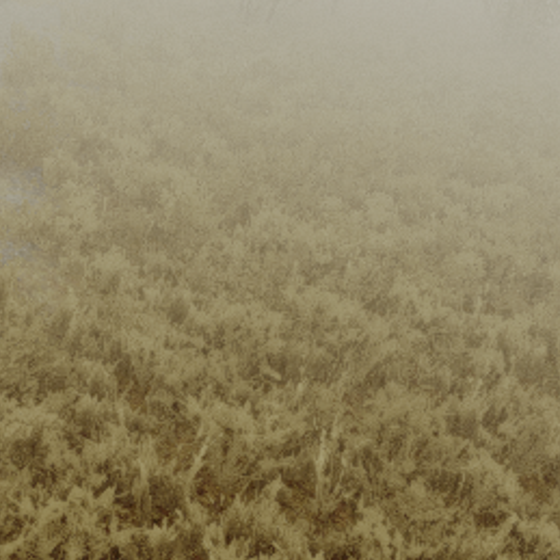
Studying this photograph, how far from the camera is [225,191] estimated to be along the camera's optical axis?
24.9 ft

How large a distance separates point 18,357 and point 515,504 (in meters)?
3.38

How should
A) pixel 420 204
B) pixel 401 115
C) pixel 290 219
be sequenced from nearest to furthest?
pixel 290 219, pixel 420 204, pixel 401 115

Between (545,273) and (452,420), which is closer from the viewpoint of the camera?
(452,420)

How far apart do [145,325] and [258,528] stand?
1949 mm

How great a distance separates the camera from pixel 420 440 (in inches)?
208

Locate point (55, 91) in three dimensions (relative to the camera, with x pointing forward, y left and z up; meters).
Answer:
(9.63, 3.28, 2.74)

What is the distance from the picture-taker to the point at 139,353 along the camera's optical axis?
5.08 meters

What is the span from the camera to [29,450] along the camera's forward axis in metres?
4.22

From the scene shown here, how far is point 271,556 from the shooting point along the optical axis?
12.0 ft

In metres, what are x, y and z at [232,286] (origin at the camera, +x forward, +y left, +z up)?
(5.95, 0.43, -0.05)

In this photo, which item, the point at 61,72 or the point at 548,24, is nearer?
the point at 61,72

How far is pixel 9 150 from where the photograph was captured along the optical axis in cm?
761

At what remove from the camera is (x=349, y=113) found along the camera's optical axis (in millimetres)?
12339

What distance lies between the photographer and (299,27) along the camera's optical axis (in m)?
19.9

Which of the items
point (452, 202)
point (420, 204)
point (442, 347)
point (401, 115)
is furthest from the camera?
point (401, 115)

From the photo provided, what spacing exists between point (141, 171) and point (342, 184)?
8.96ft

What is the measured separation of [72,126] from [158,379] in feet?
17.1

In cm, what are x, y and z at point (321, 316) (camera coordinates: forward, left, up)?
(595, -32, -30)

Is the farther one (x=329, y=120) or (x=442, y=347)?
(x=329, y=120)

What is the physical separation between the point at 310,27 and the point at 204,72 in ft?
23.8

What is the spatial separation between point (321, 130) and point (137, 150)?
352cm

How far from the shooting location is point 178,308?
6.02 meters
